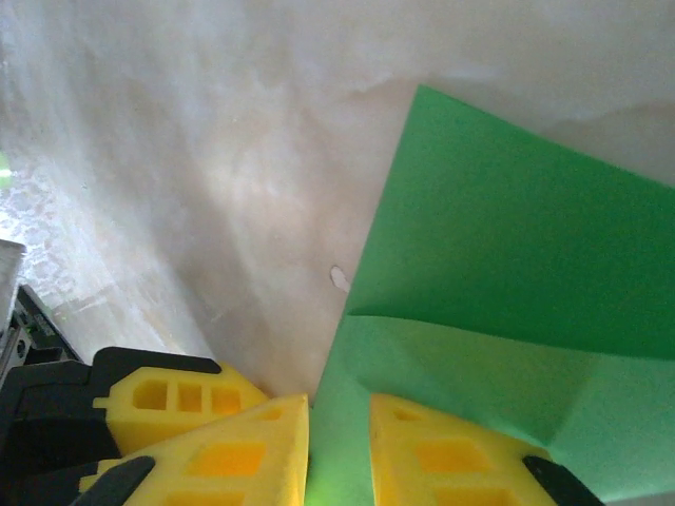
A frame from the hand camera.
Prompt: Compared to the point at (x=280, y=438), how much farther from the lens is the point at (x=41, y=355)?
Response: 79mm

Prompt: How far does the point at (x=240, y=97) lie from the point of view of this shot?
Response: 112mm

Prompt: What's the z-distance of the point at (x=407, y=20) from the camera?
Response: 75mm

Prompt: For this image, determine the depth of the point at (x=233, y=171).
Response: 125mm

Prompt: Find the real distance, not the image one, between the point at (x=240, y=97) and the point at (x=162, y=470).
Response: 91mm

